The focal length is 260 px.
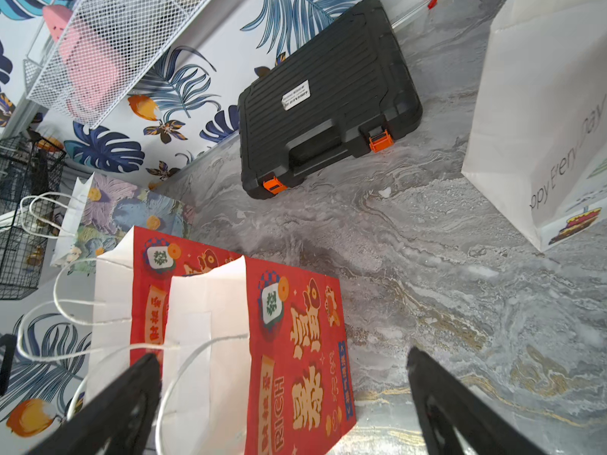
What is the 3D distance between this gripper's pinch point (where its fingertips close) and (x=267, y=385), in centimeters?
17.7

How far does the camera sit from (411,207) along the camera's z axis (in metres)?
0.442

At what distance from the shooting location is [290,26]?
1.848 ft

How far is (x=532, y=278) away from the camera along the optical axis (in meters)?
0.347

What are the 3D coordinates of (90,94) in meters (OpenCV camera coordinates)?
(-0.403, -0.234, 0.448)

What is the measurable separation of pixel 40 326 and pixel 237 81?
794mm

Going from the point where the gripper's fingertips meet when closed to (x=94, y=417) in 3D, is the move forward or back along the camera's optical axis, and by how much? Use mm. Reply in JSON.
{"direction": "back", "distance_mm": 33}

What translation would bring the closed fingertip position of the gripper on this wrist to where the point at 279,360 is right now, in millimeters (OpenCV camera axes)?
(-20, 81, 174)

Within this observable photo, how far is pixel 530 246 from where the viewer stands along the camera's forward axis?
14.04 inches

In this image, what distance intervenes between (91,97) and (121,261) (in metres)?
0.313

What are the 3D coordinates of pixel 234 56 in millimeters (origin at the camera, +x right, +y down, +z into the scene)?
(-167, -381, 591)

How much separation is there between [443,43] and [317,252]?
0.432m

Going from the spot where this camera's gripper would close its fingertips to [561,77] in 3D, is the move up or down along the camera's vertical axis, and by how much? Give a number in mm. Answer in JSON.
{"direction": "up", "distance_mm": 152}

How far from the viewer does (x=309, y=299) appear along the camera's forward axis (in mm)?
358

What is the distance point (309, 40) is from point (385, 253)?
1.519ft

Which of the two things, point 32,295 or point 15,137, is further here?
point 32,295

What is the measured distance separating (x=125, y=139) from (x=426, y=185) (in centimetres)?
81.2

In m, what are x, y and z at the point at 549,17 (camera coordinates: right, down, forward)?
(0.151, -0.120, 0.165)

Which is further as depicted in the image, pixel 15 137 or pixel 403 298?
pixel 15 137

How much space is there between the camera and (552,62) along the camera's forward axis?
0.189 m

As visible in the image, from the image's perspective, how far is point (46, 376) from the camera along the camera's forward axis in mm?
614

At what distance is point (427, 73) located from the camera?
0.484m

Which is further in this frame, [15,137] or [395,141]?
[15,137]

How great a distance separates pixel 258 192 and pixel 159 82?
36.1 centimetres

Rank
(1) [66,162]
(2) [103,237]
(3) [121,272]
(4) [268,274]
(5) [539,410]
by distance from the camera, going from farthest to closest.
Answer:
(1) [66,162], (2) [103,237], (3) [121,272], (5) [539,410], (4) [268,274]

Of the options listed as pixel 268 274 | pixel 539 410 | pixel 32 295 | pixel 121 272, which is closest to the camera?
pixel 268 274

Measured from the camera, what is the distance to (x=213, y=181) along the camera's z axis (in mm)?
747
